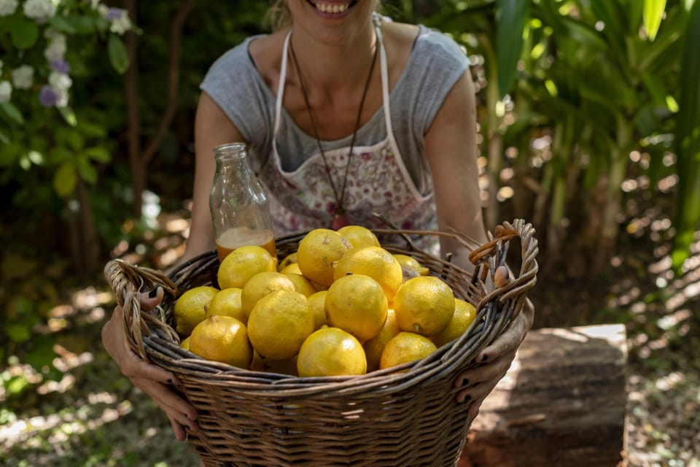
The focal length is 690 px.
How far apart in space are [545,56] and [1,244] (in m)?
2.72

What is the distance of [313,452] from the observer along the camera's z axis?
0.97 metres

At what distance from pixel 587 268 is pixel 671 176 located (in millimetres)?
1035

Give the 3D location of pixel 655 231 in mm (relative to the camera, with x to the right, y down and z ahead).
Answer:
(1435, -9, 3236)

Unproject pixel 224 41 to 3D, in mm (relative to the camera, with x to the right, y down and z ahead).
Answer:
(-668, -1027, 3688)

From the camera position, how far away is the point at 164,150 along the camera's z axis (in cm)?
374

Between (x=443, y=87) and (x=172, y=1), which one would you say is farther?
(x=172, y=1)

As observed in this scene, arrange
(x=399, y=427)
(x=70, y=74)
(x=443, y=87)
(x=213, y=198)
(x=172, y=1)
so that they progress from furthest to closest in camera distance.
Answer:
1. (x=172, y=1)
2. (x=70, y=74)
3. (x=443, y=87)
4. (x=213, y=198)
5. (x=399, y=427)

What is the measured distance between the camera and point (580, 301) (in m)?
2.87

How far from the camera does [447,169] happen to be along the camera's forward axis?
165 centimetres

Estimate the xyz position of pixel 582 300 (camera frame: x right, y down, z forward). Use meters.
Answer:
(0.97, 0.28, 2.88)

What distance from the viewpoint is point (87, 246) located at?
313 centimetres

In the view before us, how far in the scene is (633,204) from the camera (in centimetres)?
342

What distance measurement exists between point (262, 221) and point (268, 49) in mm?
610

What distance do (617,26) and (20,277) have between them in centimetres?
261

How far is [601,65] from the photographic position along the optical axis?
260 centimetres

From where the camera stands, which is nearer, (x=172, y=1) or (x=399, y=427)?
(x=399, y=427)

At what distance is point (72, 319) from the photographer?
9.52 feet

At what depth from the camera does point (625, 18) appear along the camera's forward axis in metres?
2.33

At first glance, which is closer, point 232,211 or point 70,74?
point 232,211

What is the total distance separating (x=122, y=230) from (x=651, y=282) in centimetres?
242

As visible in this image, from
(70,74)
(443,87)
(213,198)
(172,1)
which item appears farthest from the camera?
(172,1)

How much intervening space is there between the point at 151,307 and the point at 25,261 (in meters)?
2.24
